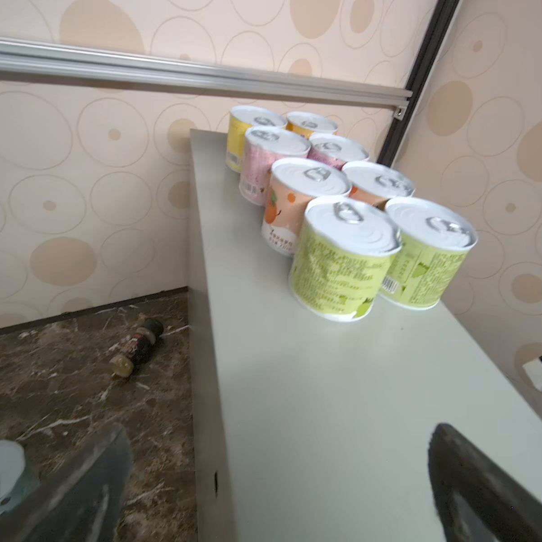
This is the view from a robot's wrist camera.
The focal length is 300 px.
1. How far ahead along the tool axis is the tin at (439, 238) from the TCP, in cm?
16.2 centimeters.
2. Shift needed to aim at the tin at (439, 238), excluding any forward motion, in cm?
Right by 13.1 centimeters / up by 0.2 centimeters.
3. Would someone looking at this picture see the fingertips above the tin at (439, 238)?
No.
